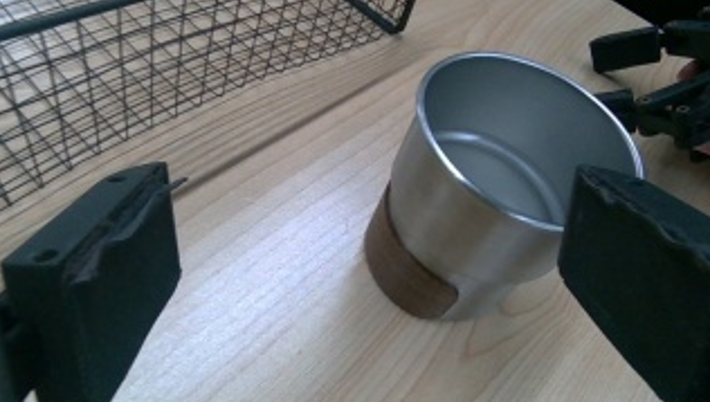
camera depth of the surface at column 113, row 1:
15 cm.
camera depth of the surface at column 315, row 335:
19 cm.
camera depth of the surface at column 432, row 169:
15 cm.
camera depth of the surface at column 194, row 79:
25 cm.
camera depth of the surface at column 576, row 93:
18 cm.
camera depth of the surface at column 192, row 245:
20 cm.
